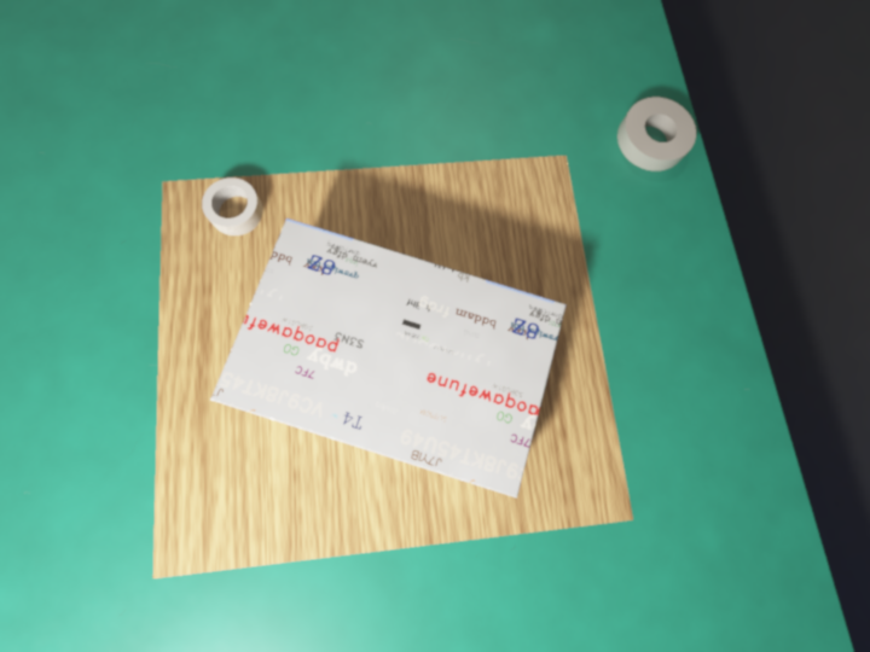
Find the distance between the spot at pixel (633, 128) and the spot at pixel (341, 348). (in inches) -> 14 inches.
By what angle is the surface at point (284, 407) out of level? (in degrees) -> 0°.
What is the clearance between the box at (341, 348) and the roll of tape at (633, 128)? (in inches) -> 8 inches.
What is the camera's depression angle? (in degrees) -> 76°.
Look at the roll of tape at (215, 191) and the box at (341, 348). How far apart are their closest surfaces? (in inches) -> 2 inches.
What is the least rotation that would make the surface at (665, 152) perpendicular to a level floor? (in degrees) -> 90°.
